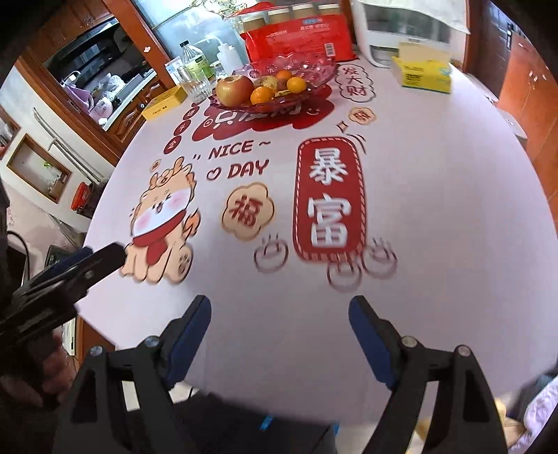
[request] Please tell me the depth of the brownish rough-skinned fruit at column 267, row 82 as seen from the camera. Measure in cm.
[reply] about 32.8 cm
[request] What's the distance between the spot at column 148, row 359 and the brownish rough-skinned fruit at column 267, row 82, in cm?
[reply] about 44.1 cm
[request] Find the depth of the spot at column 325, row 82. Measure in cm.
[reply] about 27.5 cm
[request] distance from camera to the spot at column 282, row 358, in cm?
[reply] about 21.3 cm
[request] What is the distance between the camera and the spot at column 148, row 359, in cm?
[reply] about 6.1 cm
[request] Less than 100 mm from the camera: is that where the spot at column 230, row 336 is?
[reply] no
